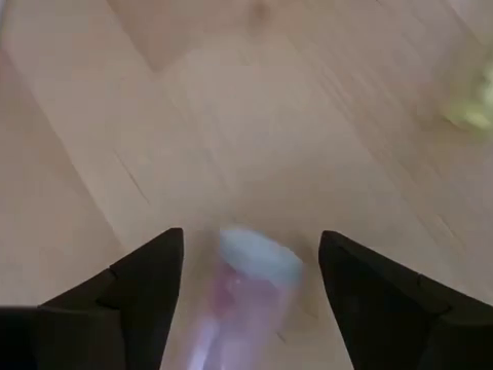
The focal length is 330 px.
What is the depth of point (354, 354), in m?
0.084
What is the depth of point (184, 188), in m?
0.122
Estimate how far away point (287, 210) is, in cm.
11.5
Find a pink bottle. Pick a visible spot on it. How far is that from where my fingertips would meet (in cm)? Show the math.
Where the fingertips would meet: at (253, 246), depth ≈ 11.0 cm
Pink bottle: at (259, 266), depth ≈ 11.6 cm
Forward = object depth − fingertip depth = 11.6 − 11.0 = 0.6 cm
Right of the fingertips ≈ 0.3 cm
Down from the fingertips ≈ 0.8 cm
Total distance = √(forward² + right² + down²) = √(0.6² + 0.3² + 0.8²) = 1.0 cm
